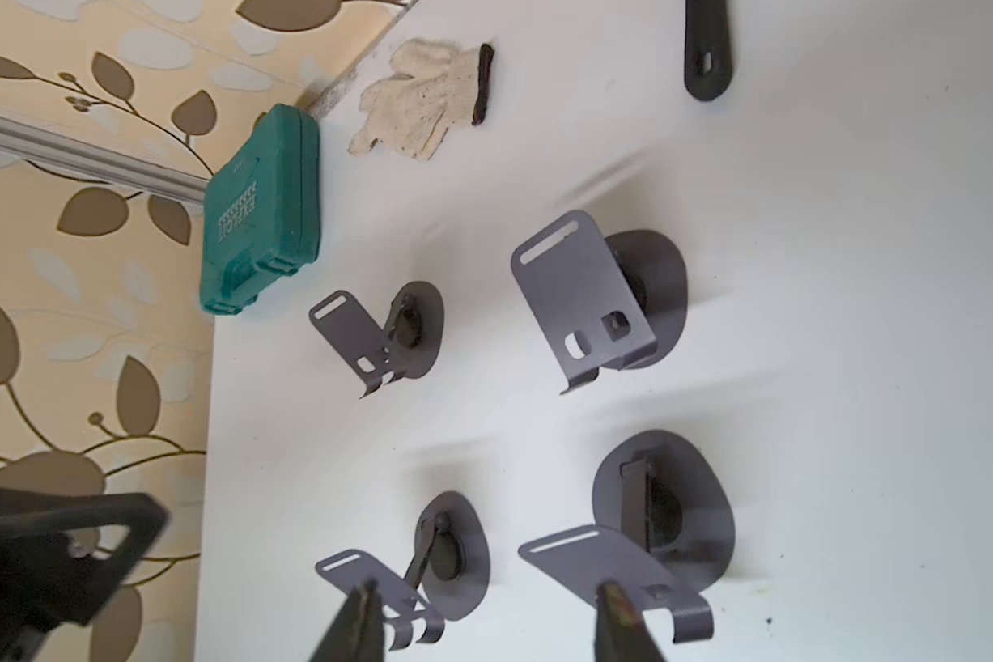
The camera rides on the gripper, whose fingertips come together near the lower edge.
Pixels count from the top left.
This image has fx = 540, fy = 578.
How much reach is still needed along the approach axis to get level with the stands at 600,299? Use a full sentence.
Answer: The forward distance from the fingertips along the gripper's pointing direction to the stands at 600,299 is 214 millimeters.
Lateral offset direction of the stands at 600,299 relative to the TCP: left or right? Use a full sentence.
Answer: Horizontally, the stands at 600,299 is offset from the gripper to the right.
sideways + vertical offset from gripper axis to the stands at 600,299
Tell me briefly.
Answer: You'd move 62 millimeters to the right and 44 millimeters down.
